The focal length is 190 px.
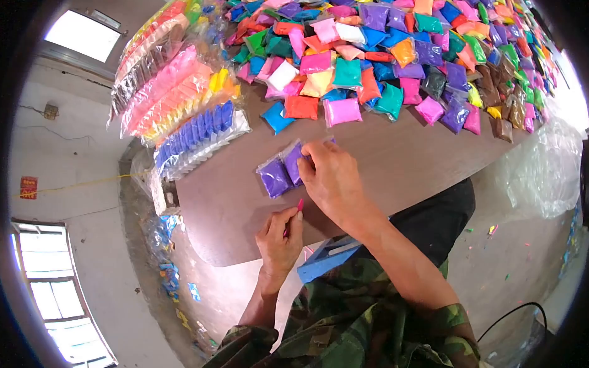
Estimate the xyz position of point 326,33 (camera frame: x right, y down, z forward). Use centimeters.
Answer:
(5.9, -29.2, 28.5)

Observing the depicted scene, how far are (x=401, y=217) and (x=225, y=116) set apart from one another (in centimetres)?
39.3

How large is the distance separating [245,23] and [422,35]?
1.442ft

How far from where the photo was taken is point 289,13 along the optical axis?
318 mm

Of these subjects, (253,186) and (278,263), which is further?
(253,186)

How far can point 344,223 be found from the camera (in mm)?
246

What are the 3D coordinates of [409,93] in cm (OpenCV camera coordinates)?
(21.6, -17.1, 28.6)

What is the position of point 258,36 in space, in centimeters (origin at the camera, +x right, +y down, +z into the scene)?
(-9.4, -36.1, 36.5)

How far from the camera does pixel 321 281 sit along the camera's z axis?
0.390m

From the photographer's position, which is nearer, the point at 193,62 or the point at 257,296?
the point at 193,62

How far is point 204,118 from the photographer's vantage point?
358 mm

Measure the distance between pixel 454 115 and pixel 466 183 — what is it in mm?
139

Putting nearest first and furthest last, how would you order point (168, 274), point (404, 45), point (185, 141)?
point (404, 45), point (185, 141), point (168, 274)

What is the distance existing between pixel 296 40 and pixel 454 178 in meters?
0.403

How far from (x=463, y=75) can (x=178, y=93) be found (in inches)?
22.21

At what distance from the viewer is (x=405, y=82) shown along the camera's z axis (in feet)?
0.934

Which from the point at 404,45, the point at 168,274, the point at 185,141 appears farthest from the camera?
the point at 168,274

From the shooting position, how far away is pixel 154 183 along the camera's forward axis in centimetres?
124.4

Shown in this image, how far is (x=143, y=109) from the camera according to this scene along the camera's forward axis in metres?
0.304

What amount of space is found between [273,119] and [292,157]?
0.094 m

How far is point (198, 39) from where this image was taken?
282 mm

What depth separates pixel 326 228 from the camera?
359 mm
